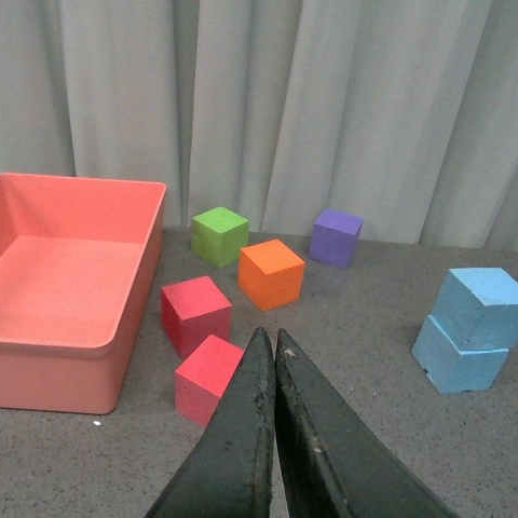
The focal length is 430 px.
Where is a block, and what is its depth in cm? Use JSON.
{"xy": [270, 275], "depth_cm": 52.3}
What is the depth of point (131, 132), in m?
0.65
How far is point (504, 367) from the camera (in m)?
0.50
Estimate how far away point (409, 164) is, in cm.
64.6
